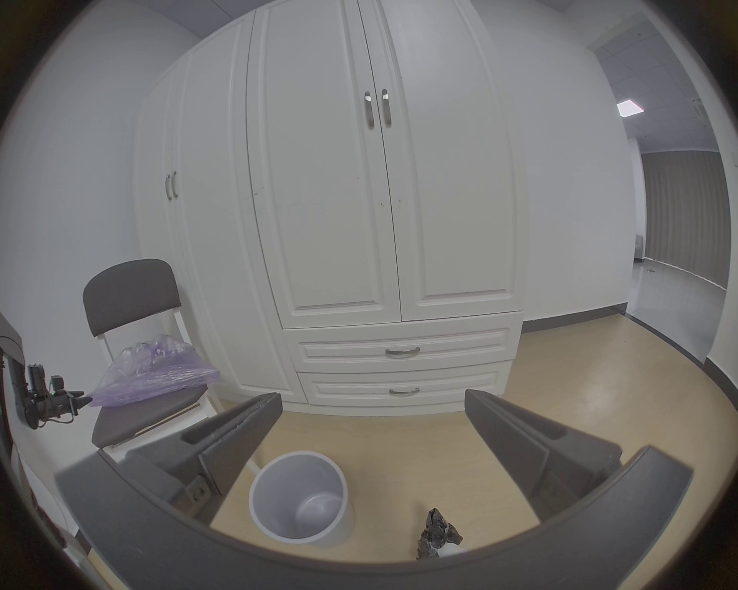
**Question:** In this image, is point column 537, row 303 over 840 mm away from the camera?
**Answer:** yes

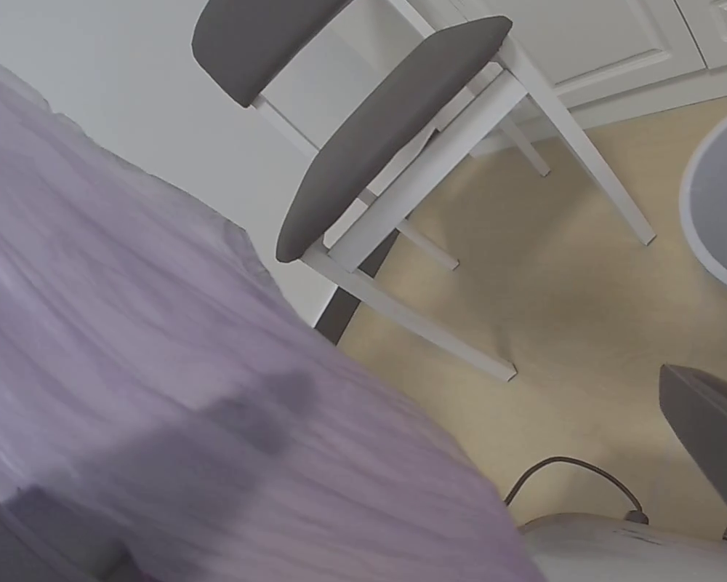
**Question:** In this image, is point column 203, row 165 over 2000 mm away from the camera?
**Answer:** no

